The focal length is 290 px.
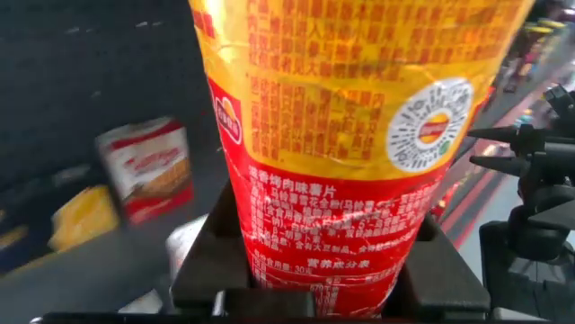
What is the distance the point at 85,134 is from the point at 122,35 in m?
0.14

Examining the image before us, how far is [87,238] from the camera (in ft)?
1.36

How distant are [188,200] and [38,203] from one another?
19.7 cm

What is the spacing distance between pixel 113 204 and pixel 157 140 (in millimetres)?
113

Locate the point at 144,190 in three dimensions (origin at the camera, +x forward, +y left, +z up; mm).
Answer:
(440, 214, -39)

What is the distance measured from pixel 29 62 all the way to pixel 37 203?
0.17m

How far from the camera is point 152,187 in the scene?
1.465 ft

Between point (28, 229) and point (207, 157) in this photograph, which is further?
point (207, 157)

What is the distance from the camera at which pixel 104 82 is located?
14.71 inches

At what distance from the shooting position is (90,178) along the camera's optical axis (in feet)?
1.31

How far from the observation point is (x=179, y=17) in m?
0.41

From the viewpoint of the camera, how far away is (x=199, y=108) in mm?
488

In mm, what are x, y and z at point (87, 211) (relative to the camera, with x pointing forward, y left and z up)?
(405, 276, -65)

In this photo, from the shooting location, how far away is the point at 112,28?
0.36m

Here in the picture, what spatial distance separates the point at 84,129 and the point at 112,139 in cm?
3.4

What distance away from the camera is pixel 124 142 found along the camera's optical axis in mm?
404

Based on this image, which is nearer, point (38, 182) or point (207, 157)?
point (38, 182)

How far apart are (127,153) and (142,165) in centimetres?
2.8

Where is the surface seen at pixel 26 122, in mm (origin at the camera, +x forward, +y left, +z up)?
(336, 300, 47)

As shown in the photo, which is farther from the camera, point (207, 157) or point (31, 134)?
point (207, 157)

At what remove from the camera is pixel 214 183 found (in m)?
0.53
